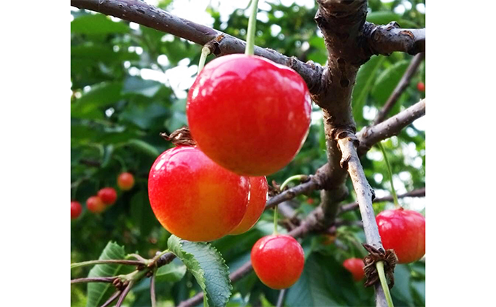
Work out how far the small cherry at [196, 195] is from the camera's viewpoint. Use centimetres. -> 18.3 centimeters.
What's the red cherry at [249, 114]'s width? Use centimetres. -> 2.5 centimeters.
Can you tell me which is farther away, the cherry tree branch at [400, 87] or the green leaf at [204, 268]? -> The cherry tree branch.
